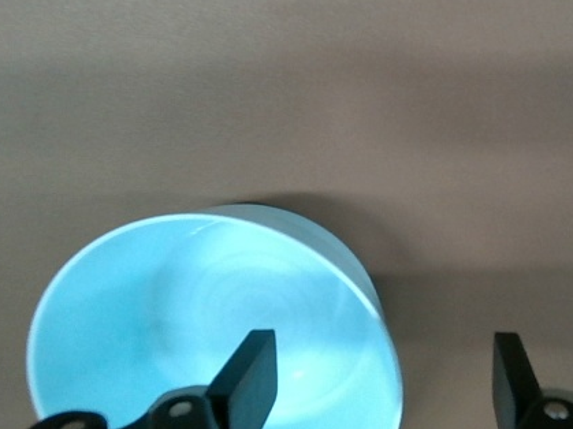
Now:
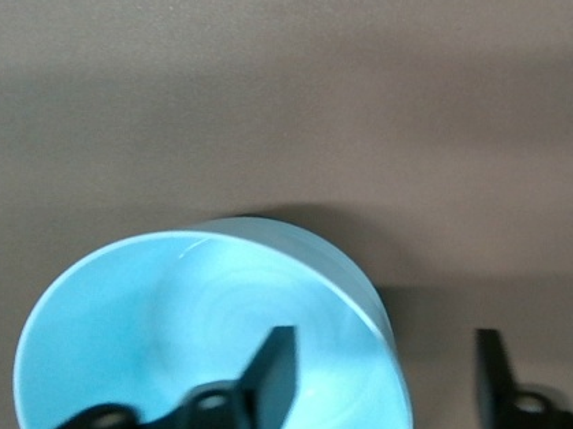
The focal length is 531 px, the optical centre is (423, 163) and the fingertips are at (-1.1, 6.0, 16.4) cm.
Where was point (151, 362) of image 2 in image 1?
[152, 343]
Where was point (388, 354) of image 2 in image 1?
[381, 337]
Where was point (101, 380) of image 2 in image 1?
[104, 360]
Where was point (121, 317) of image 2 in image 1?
[124, 299]
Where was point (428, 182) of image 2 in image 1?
[420, 175]
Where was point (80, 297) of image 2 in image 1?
[88, 279]
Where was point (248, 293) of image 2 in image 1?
[247, 276]
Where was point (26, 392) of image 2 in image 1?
[38, 372]
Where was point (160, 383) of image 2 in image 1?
[160, 363]
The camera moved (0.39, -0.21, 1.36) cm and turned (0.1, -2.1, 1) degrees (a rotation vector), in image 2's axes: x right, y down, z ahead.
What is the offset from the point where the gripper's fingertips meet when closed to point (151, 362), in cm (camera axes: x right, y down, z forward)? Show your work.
Same point in image 1: (152, 343)
Lens distortion: small
Corrected for the turn = (152, 343) rotated by (-0.1, 2.1, -1) degrees = (179, 345)
Disparity in x = 179 - 151 = 28 px
Pixels from centre = 179 - 423 = -244 px
Depth = (focal length * move right - pixels from centre * move ahead) / disparity = (531 * 0.39 - (-244) * 1.36) / 28 = (207.09 - (-331.84)) / 28 = 538.93 / 28 = 19.2 cm
Right of the camera ~ -10.0 cm
Down from the camera ~ 7.3 cm
From the fingertips = (right, down, depth) - fingertips = (-10.0, 7.3, 19.2) - (-1.1, 6.0, 16.4) = (-8.9, 1.3, 2.8) cm
Between the fingers? no
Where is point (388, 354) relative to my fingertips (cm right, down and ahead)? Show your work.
Same point in image 1: (381, 337)
Lens distortion: small
Corrected for the turn = (381, 337) rotated by (-0.1, 2.1, -1) degrees = (404, 338)
Disparity in x = 404 - 388 = 16 px
Pixels from centre = 404 - 423 = -19 px
Depth = (focal length * move right - pixels from centre * move ahead) / disparity = (531 * 0.39 - (-19) * 1.36) / 16 = (207.09 - (-25.84)) / 16 = 232.93 / 16 = 14.6 cm
Right of the camera = (x - centre x) * depth / focal length = (388 - 423) * 14.6 / 531 = -1.0 cm
Down from the camera = (y - centre y) * depth / focal length = (354 - 163) * 14.6 / 531 = 5.3 cm
From the fingertips = (right, down, depth) - fingertips = (-1.0, 5.3, 14.6) - (-1.1, 6.0, 16.4) = (0.1, -0.7, -1.8) cm
Between the fingers? yes
